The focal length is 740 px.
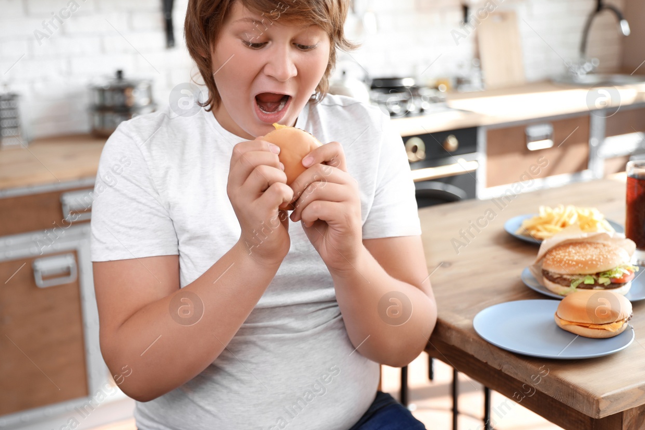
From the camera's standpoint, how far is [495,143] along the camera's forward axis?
3.14 m

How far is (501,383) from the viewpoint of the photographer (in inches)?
44.9

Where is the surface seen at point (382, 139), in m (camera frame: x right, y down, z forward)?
(0.10, -0.13, 1.30)

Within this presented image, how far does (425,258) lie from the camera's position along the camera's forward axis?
4.70ft

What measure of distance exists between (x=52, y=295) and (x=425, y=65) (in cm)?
215

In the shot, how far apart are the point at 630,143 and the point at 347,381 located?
274cm

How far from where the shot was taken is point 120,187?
116 cm

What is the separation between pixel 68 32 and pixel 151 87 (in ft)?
1.23

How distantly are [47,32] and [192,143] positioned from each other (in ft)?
5.99

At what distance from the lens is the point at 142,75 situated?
9.86 feet

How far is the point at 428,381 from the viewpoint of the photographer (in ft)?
9.23

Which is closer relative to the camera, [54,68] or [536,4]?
[54,68]

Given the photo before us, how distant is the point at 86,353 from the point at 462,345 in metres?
1.66

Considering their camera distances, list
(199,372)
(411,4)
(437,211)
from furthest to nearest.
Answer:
(411,4) > (437,211) > (199,372)

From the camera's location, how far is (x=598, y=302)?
1075 mm

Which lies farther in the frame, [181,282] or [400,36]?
[400,36]

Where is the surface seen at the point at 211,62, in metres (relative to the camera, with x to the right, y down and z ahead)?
(-0.18, -0.25, 1.20)

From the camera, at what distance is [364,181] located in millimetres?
1249

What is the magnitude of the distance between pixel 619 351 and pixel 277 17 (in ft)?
2.23

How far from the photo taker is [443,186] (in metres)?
3.03

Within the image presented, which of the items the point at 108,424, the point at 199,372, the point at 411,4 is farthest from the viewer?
the point at 411,4

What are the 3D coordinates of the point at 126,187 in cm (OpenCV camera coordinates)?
(-31, -4, 116)

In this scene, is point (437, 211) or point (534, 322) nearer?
point (534, 322)
